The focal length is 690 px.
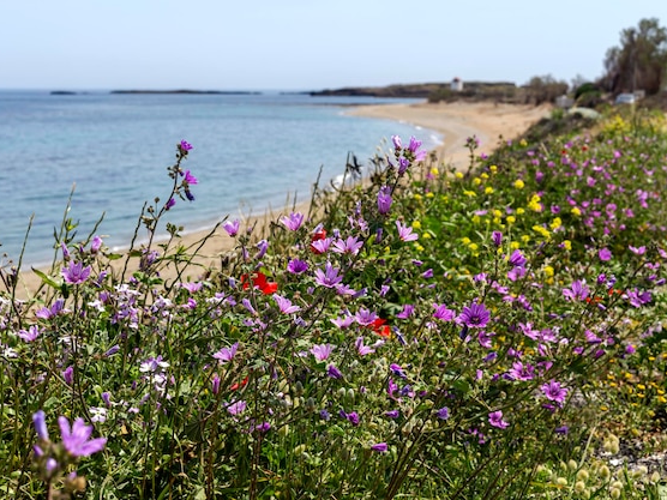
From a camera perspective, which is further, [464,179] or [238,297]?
[464,179]

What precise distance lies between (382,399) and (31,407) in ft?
3.56

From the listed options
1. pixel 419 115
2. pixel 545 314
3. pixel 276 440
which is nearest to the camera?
pixel 276 440

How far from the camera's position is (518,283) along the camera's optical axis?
3.47 metres

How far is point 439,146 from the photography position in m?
28.4

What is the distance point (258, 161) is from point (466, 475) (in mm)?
22817

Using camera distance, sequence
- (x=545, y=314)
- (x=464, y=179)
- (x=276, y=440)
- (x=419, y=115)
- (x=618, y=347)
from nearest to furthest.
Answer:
(x=276, y=440), (x=618, y=347), (x=545, y=314), (x=464, y=179), (x=419, y=115)

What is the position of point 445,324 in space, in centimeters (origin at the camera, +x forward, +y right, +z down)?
(263, 43, 28)

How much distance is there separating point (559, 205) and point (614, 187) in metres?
0.62

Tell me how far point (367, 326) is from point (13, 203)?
16.0 m

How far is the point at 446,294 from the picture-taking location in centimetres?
330

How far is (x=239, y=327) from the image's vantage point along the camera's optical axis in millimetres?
2694

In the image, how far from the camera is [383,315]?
411 centimetres

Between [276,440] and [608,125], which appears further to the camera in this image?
[608,125]

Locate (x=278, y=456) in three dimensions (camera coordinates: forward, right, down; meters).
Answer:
(2.33, -0.19, 0.70)

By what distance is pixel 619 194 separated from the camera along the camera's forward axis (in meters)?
7.06

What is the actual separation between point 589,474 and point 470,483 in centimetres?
59

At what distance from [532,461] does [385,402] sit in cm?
117

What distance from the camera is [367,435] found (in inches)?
80.6

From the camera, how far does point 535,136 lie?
2393 cm

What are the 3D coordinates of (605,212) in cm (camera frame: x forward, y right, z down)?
(695, 274, -37)

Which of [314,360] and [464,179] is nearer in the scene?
[314,360]

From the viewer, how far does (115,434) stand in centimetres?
205
